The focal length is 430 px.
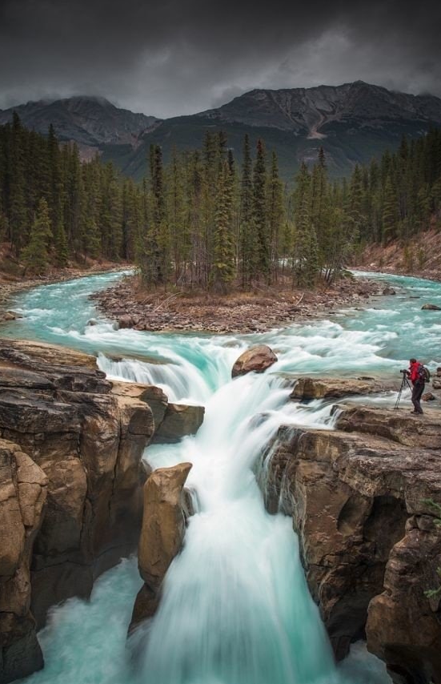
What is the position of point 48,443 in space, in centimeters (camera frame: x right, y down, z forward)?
(-447, 264, 1120)

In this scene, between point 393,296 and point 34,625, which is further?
point 393,296

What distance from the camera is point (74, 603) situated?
11338 mm

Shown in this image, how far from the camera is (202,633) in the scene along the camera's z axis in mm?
10236

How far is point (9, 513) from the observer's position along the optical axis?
9129 mm

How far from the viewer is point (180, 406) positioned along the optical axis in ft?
54.0

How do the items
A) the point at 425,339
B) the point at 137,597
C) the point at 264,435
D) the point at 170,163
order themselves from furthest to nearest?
the point at 170,163 → the point at 425,339 → the point at 264,435 → the point at 137,597

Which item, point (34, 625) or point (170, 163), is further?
point (170, 163)

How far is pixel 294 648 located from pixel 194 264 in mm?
42483

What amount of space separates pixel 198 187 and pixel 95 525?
137ft

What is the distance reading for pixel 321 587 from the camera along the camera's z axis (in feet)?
32.1

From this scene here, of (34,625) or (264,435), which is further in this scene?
(264,435)

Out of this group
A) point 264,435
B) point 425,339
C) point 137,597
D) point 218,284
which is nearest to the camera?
point 137,597

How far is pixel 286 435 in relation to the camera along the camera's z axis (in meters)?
12.9

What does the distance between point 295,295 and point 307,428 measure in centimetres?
3486

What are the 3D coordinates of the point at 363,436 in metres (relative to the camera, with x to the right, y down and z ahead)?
(3.84, 2.52, 11.46)

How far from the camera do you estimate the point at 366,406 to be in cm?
1313

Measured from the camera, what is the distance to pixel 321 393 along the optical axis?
1544 centimetres

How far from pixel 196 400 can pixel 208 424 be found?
2170 mm

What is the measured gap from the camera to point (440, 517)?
7772mm

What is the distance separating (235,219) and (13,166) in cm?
3263

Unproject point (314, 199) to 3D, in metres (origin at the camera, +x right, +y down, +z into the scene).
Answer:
(12.00, -18.11, 54.97)

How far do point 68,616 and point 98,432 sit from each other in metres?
4.72
